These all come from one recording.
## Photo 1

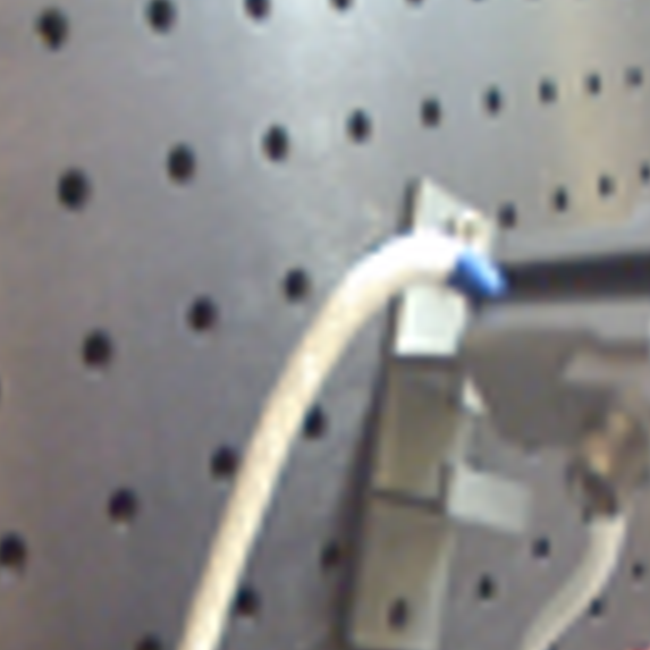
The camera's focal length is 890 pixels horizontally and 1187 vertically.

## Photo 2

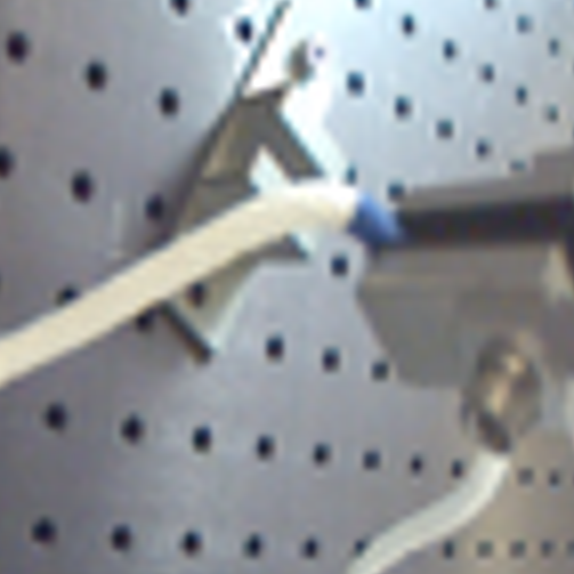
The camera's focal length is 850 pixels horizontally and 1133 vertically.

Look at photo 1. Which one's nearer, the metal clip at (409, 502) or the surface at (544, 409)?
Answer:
surface at (544, 409)
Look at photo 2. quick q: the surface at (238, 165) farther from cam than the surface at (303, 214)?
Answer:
Yes
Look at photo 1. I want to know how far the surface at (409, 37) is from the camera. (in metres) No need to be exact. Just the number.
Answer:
0.22
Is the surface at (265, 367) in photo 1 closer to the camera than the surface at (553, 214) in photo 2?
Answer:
No
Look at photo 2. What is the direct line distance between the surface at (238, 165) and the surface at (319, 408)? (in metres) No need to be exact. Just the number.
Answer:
0.07
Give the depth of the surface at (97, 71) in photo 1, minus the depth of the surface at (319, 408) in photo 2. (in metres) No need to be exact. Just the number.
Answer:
-0.12
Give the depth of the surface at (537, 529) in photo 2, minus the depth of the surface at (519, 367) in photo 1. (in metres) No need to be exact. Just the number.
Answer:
0.25
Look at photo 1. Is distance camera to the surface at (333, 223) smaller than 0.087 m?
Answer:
No
